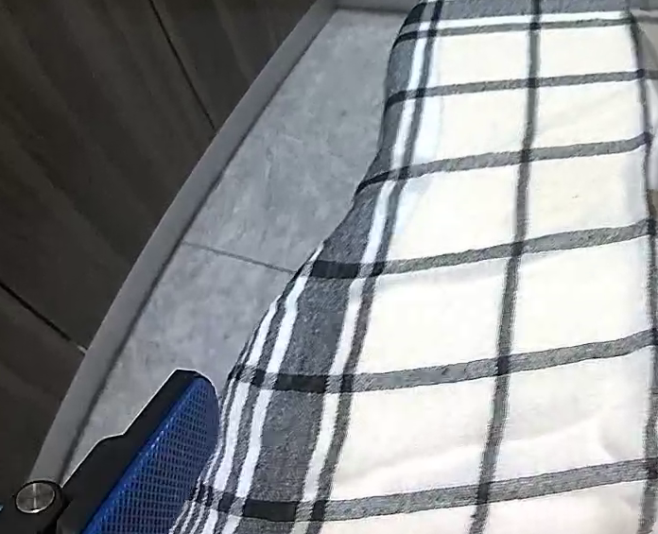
Q1. Depth of the floor at (267, 194) from the viewer?
a) 2.003 m
b) 0.946 m
A1. b) 0.946 m

Q2. What's the z-distance of the spot at pixel (417, 232) from the camera?
a) 0.062 m
b) 0.252 m
c) 0.031 m
d) 0.125 m
A2. b) 0.252 m

Q3. what depth is the spot at pixel (105, 50) at
a) 2.409 m
b) 0.661 m
c) 1.261 m
d) 0.346 m
A3. b) 0.661 m

Q4. Say whether the spot at pixel (91, 249) is located less than 0.51 m from the camera that shot this.
a) Yes
b) No
A4. b) No

Q5. Is the spot at pixel (419, 419) in excess of 0.5 m from the lens?
a) No
b) Yes
A5. a) No

Q6. Distance from camera: which is greater, the spot at pixel (386, 161) or the spot at pixel (129, 227)?
a) the spot at pixel (386, 161)
b) the spot at pixel (129, 227)
A6. b) the spot at pixel (129, 227)

Q7. What's the distance to the spot at pixel (317, 335) from the camera position?
a) 0.398 m
b) 0.238 m
A7. b) 0.238 m

